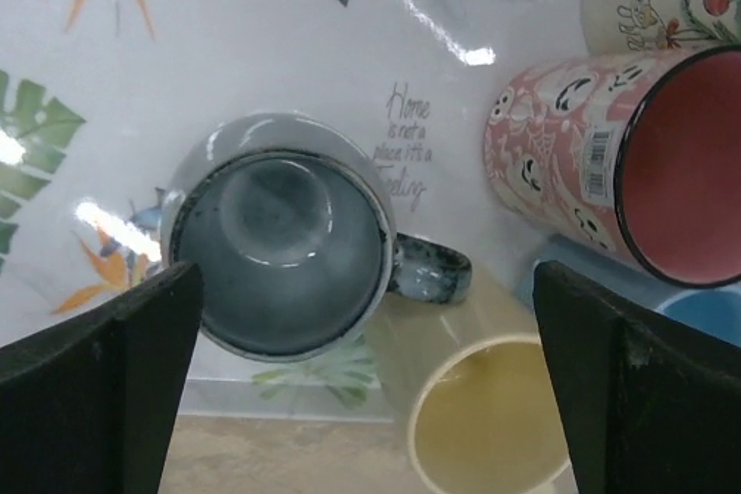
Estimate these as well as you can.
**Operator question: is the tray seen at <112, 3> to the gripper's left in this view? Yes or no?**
Yes

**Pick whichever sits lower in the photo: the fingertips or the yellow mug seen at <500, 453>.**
The yellow mug seen at <500, 453>

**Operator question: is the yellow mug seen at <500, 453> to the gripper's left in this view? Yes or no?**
No

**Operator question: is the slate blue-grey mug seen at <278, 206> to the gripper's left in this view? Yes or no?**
Yes

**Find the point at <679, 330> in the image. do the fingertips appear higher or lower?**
Higher

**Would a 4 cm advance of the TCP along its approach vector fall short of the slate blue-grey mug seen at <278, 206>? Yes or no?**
Yes

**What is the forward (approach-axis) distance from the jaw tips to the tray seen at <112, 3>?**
6.0 in

